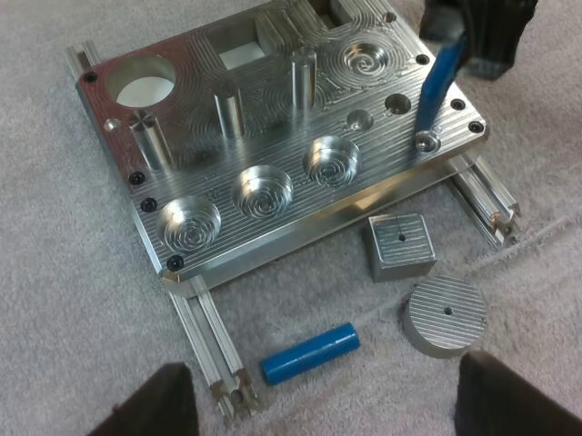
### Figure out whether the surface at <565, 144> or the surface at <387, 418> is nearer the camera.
the surface at <387, 418>

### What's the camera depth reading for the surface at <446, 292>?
~14.3 in

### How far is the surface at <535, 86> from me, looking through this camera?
~18.7 in

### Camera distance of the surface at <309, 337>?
~14.9 in

